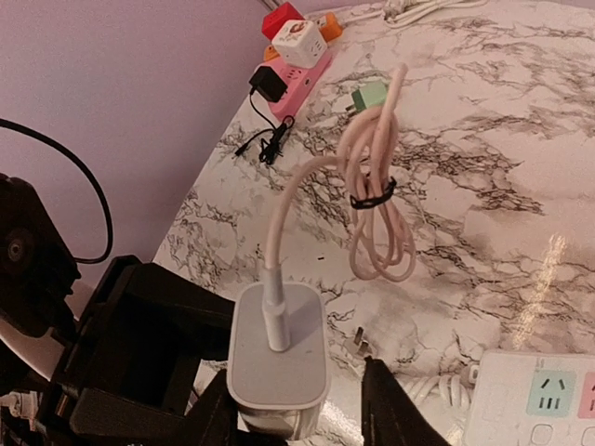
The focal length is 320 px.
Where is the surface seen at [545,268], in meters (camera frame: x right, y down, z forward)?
(0.215, 0.041, 0.209)

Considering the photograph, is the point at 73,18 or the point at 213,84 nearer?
the point at 73,18

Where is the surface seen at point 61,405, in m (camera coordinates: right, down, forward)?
(-0.096, 0.078, 0.096)

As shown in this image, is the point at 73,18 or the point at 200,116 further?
the point at 200,116

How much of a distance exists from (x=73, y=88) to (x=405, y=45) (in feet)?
1.843

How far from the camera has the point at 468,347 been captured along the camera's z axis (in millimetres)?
229

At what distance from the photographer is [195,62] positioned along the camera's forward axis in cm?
59.8

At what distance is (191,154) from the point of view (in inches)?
26.10

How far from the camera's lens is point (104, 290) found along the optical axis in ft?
0.445

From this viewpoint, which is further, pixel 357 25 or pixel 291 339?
pixel 357 25

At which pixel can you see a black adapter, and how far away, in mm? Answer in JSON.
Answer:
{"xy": [267, 84], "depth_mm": 447}

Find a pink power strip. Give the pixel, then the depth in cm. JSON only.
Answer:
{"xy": [296, 67], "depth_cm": 47.7}

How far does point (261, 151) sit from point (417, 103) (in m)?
0.235

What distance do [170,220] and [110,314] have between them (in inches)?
23.09

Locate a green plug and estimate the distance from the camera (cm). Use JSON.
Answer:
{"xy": [369, 96], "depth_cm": 37.0}

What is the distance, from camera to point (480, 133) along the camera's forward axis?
290mm

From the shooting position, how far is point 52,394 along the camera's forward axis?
0.096m

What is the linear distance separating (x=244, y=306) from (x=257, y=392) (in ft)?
0.091

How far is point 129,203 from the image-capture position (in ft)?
1.974

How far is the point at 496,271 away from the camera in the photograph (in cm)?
23.7
